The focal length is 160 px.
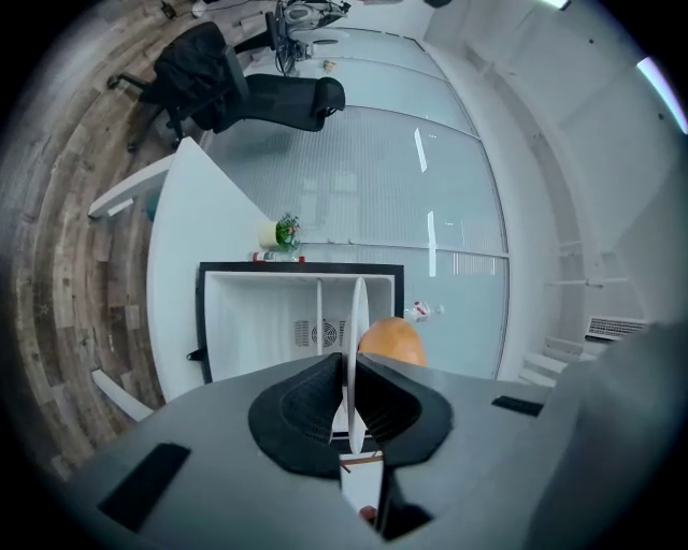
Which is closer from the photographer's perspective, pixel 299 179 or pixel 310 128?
pixel 310 128

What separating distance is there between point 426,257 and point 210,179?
38.24 inches

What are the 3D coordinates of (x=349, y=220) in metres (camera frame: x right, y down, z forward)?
(0.025, -0.277, 0.818)

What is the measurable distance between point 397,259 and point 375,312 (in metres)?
0.52

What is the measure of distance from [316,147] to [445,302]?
1.20 metres

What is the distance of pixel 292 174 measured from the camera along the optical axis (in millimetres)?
809

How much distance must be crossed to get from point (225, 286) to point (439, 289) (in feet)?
3.18

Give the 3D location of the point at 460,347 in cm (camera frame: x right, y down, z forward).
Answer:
(73.3, 46.9, 85.2)

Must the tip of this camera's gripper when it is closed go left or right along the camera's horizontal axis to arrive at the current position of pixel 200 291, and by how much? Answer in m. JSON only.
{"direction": "left", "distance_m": 0.322}

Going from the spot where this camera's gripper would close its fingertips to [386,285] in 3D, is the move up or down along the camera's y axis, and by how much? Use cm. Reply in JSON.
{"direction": "up", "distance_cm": 3.0}

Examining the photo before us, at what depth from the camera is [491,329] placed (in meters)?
0.87

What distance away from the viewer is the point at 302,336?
1.594 ft

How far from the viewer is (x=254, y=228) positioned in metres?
0.57

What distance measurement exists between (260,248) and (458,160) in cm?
140.3

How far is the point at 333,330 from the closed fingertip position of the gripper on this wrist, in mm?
414

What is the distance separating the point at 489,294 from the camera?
875mm

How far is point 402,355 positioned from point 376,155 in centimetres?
108.0

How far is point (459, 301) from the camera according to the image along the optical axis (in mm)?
857

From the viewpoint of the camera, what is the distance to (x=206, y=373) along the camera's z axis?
0.27 meters

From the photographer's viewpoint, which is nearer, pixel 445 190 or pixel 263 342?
pixel 263 342

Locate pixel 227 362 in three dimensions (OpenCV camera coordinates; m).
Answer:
(-0.292, 0.221, 0.321)

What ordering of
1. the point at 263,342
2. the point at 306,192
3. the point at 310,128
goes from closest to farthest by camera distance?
the point at 263,342, the point at 310,128, the point at 306,192

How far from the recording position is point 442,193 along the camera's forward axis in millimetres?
866

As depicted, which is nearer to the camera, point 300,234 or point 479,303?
point 300,234

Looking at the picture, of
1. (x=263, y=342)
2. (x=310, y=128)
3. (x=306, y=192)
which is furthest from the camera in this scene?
(x=306, y=192)

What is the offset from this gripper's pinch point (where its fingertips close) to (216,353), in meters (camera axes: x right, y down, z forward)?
(-0.305, 0.132, 0.184)

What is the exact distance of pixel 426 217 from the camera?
0.85 metres
